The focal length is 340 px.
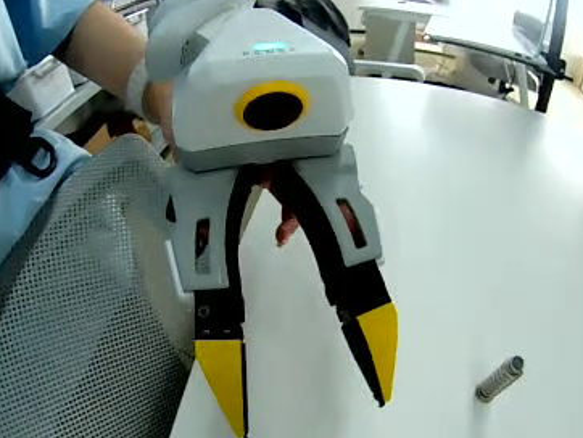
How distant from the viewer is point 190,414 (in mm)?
215

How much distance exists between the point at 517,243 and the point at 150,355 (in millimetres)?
382

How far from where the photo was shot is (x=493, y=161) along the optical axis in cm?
41.8

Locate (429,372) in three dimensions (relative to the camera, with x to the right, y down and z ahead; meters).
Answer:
(0.106, 0.111, 0.223)

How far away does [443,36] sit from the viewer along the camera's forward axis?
0.615 metres

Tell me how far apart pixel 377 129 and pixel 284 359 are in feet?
1.193

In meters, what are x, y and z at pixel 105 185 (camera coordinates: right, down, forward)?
(-0.147, -0.034, 0.247)

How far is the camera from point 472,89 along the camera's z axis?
2352 mm

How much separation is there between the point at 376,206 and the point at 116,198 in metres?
0.253

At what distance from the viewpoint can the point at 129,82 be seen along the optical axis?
20.8 cm

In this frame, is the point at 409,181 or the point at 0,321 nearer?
the point at 0,321

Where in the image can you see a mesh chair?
(60, 429)

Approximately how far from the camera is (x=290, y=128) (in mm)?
134

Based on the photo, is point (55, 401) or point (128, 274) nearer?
point (55, 401)

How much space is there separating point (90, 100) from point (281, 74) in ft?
6.182

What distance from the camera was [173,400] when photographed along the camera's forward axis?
0.265 m

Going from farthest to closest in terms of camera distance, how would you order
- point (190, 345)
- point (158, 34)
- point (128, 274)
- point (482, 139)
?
1. point (482, 139)
2. point (190, 345)
3. point (128, 274)
4. point (158, 34)

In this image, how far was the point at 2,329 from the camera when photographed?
159 mm
